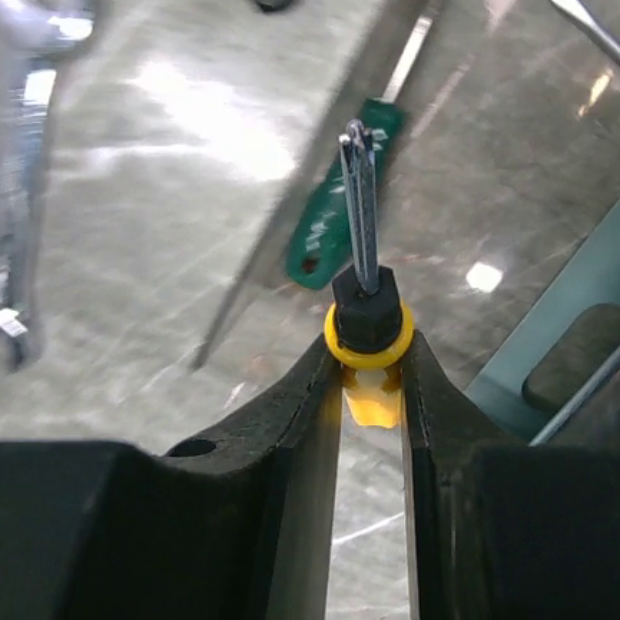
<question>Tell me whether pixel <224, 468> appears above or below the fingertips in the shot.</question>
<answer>below</answer>
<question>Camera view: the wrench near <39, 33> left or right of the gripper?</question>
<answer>left</answer>
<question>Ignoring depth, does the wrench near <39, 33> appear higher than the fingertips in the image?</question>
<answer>yes</answer>
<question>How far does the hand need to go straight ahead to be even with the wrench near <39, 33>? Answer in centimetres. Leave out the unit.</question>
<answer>15</answer>
